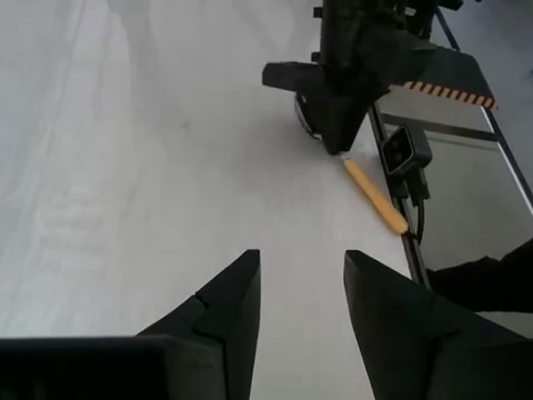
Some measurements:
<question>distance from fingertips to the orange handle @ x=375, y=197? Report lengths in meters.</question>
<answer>roughly 0.31m</answer>
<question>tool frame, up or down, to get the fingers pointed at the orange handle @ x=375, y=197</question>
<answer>down</answer>
